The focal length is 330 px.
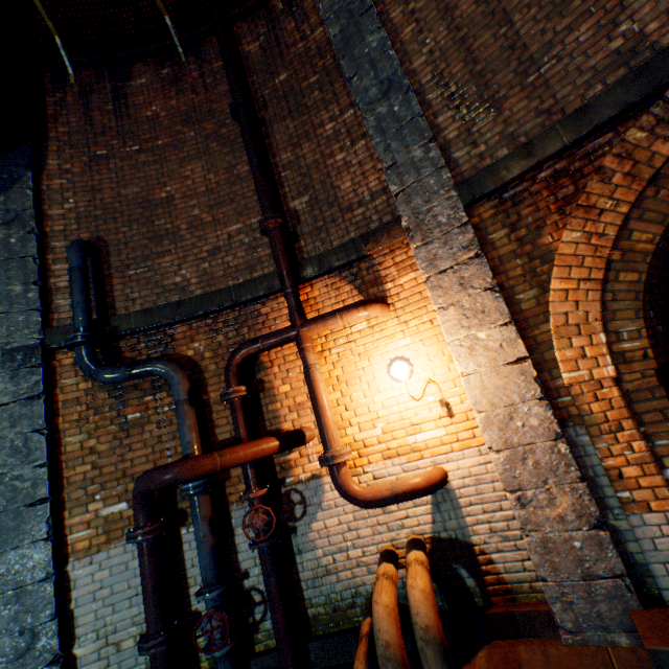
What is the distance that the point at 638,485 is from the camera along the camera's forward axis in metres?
2.81

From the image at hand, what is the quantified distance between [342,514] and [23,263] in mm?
5202

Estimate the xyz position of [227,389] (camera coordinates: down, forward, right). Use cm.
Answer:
(66, 403, -129)

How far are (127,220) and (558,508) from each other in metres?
6.44

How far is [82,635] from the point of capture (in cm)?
356

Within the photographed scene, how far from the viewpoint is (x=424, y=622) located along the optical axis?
2453mm

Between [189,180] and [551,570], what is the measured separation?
6.55 metres

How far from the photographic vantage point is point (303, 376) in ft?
14.1

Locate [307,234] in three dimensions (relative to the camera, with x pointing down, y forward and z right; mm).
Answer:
(-1390, 4656, -371)

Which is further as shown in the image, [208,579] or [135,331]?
[135,331]

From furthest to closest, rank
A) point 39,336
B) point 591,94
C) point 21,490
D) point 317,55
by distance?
1. point 317,55
2. point 39,336
3. point 21,490
4. point 591,94

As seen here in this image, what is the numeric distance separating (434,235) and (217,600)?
4553mm

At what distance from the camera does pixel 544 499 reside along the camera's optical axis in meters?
3.07

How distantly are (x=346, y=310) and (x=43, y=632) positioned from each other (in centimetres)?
452

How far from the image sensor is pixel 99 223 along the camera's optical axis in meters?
4.98

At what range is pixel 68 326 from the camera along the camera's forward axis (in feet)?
14.4

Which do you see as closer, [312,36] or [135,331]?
[135,331]

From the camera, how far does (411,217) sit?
394 centimetres

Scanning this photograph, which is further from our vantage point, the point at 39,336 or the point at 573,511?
the point at 39,336

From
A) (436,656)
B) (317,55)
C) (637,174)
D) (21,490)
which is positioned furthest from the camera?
(317,55)

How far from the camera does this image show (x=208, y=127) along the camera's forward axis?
5426 millimetres

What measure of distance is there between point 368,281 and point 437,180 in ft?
4.57

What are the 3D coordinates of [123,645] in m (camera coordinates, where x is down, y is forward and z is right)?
(3.35, 3.60, -2.27)
